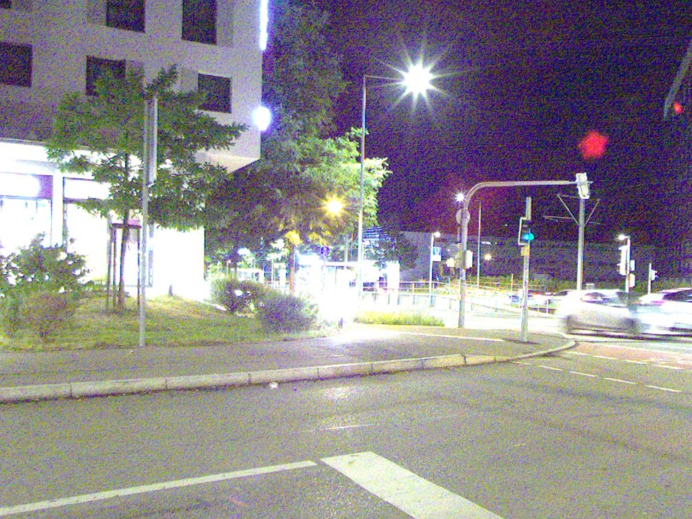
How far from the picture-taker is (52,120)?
1348 cm

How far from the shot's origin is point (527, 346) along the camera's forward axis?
13149 mm

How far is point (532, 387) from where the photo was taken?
823cm

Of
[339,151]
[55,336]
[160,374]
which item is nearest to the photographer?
[160,374]

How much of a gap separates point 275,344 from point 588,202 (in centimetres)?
3251

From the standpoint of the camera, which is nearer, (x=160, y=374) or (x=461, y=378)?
(x=160, y=374)

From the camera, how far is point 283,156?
3046 cm

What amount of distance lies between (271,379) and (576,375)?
4.69 m

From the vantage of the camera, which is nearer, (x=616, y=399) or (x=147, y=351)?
(x=616, y=399)

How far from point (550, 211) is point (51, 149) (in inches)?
1208

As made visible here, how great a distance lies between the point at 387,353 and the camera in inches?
383

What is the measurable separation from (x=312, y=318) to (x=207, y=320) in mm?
2304

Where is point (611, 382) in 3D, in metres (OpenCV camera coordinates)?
(3.83, 1.70, 8.84)

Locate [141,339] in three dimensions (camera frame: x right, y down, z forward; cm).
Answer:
(-328, 123, 961)

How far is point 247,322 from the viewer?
12.7m

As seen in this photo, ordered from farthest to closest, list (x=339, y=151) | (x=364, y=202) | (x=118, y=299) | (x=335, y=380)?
(x=364, y=202) → (x=339, y=151) → (x=118, y=299) → (x=335, y=380)

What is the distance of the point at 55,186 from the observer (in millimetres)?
19226

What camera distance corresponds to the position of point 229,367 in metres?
8.02

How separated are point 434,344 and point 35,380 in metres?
6.83

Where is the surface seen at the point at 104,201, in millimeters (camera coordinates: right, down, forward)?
(-5253, -1213, 13110)

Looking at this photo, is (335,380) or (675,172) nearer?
(335,380)

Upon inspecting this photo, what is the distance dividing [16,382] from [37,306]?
116 inches

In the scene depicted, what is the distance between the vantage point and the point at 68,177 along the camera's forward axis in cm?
1971
